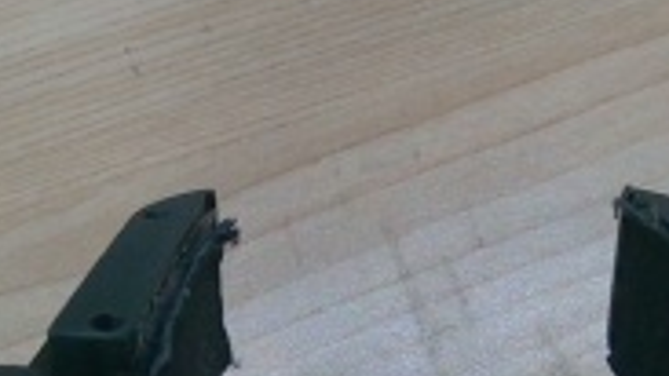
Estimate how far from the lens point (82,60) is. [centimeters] 18.8 centimeters
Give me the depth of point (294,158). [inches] 6.7 inches
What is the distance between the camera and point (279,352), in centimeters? 15.4 centimeters
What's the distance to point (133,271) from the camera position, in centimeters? 8.1 centimeters
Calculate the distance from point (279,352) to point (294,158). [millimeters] 42 millimeters
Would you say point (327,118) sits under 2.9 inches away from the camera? no
